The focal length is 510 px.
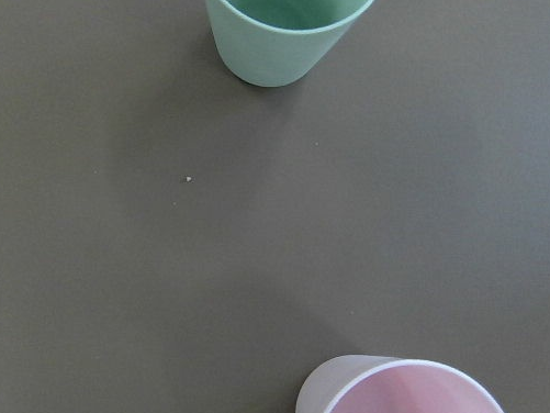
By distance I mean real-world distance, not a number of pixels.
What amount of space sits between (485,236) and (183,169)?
0.166 m

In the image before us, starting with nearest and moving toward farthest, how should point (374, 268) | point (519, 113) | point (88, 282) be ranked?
point (88, 282)
point (374, 268)
point (519, 113)

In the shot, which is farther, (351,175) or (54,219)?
(351,175)

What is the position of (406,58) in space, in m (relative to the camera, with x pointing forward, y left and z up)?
(0.291, -0.074, 0.083)

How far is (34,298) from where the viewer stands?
247mm

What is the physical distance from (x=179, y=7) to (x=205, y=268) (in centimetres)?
14.3

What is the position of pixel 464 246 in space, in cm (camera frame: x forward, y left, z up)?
(28.0, -10.2, -2.2)

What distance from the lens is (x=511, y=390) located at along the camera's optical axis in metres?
0.272

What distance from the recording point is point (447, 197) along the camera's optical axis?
28.3 cm

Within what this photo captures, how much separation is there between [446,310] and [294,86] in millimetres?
144

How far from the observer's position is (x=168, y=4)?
27.7 centimetres

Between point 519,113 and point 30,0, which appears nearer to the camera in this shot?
point 30,0

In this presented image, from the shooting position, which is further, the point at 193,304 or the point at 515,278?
the point at 515,278

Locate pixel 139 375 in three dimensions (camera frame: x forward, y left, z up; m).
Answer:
(0.248, 0.067, -0.083)

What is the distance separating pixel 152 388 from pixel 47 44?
186mm

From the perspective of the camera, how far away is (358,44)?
0.946 feet

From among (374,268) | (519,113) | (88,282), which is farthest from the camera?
(519,113)

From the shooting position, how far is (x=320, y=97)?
281 millimetres

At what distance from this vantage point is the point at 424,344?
0.883 ft

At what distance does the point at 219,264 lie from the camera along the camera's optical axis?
0.857ft

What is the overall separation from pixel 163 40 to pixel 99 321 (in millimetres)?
151

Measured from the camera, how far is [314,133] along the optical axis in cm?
27.8

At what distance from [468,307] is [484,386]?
41mm
